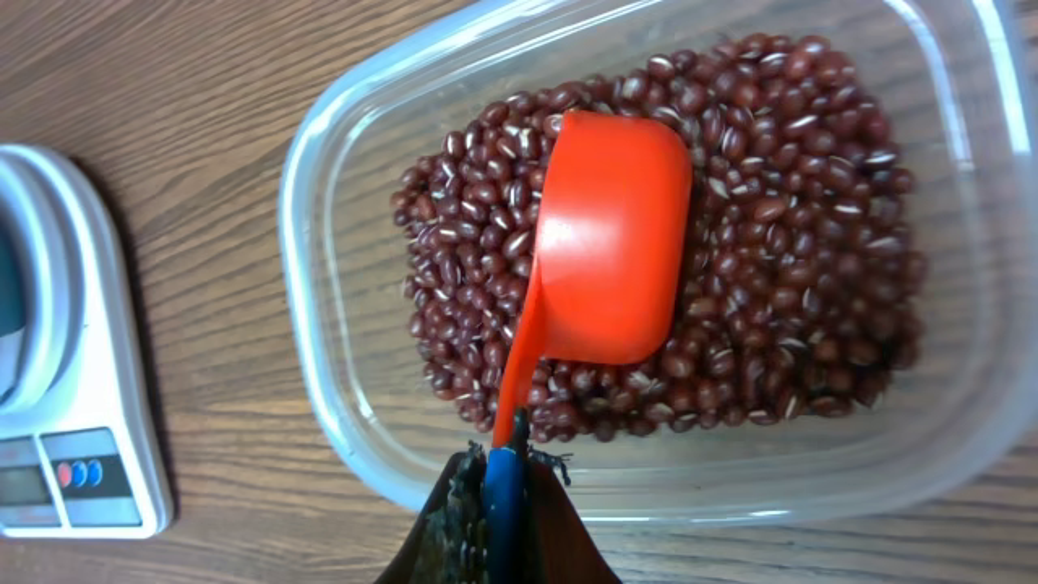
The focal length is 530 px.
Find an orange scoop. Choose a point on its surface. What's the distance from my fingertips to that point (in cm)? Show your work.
Where the fingertips would meet: at (514, 483), depth ~ 9.5 cm
Orange scoop: at (618, 184), depth ~ 10.6 cm
Ahead = object depth - fingertip depth = 10.6 - 9.5 = 1.1 cm
Right of the fingertips ~ 2.1 cm
Down from the fingertips ~ -5.6 cm
Straight-line distance = sqrt(ahead**2 + right**2 + down**2) = sqrt(1.1**2 + 2.1**2 + (-5.6)**2) = 6.1 cm
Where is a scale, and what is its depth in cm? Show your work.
Position in the image: (85, 489)
Opposite edges: (86, 179), (86, 537)
Apparent size = 537 - 179 = 358 px
True size ~ 19.6 cm
Depth = focal length * true size / apparent size = 530 * 19.6 / 358 = 29.0 cm
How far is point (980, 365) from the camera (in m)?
0.143
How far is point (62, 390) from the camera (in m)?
0.274
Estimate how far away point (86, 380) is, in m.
0.266
